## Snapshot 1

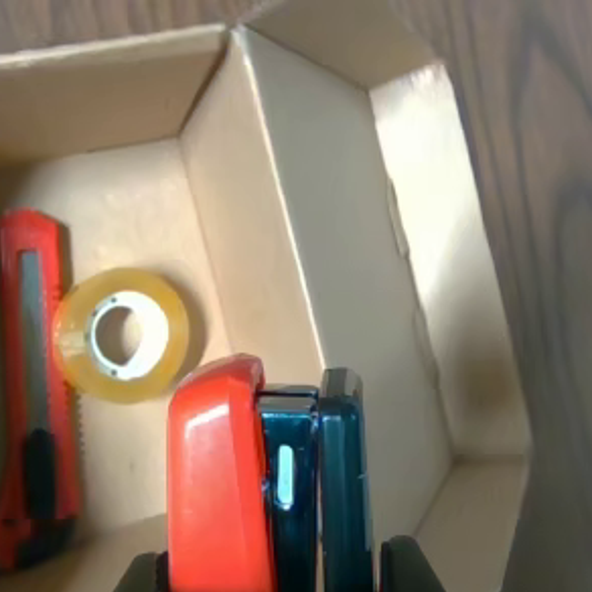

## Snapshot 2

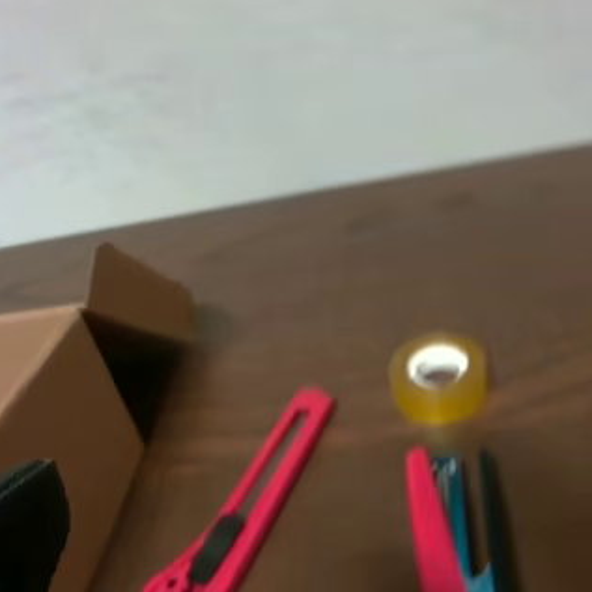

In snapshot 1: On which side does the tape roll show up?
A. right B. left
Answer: B. left
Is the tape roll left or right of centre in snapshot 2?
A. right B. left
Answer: A. right
